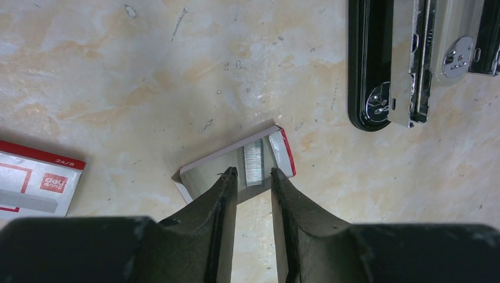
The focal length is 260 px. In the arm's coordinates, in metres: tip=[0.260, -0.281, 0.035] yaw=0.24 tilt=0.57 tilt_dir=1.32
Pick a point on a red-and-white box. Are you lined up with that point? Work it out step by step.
Red-and-white box: at (40, 174)
Spot straight below the gripper: (245, 160)
Error right in the image: about -0.107 m
Error up in the image: about 0.011 m (as if seen from straight overhead; perspective puts the point's pixel below the landing spot)
Image right, in the arm's axes = (cos(yaw), sin(yaw)) = (cos(0.24), sin(0.24)) = (0.971, 0.238)
Image up, in the arm's axes = (-sin(yaw), cos(yaw)) = (-0.238, 0.971)
Move = error right * image right + error up * image up = -0.107 * (0.971, 0.238) + 0.011 * (-0.238, 0.971) = (-0.107, -0.015) m
Goal = tip + move = (0.260, -0.281) + (-0.107, -0.015) = (0.153, -0.296) m
Length of the move = sqrt((-0.107)^2 + (-0.015)^2) = 0.108 m
Lined up (within 0.02 m)? 0.108 >= 0.02, so no
